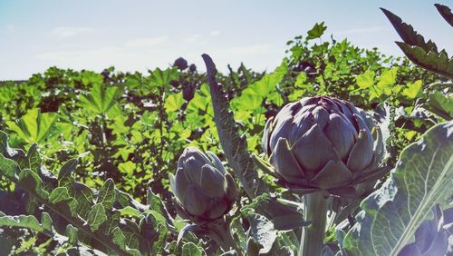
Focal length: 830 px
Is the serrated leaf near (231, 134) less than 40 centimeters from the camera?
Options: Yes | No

No

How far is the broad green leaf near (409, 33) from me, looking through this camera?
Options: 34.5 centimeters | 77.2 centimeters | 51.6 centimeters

77.2 centimeters

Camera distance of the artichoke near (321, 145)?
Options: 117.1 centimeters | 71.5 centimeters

71.5 centimeters

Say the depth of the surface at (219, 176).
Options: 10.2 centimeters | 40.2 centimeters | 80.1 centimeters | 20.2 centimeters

80.1 centimeters

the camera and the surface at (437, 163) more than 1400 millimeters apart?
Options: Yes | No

No

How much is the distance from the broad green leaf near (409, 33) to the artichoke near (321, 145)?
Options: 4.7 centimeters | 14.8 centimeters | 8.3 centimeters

14.8 centimeters

